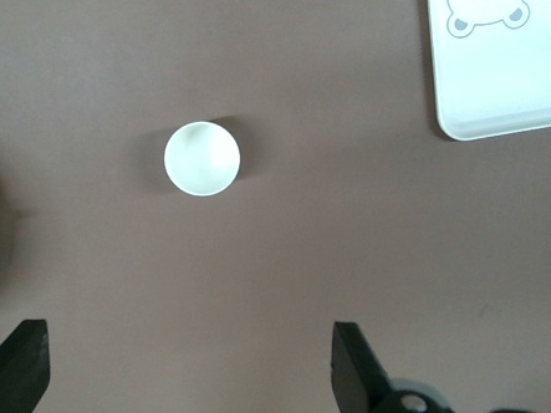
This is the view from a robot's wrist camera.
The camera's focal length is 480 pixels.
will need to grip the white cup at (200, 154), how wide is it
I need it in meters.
0.076m
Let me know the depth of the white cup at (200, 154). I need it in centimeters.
49.2cm
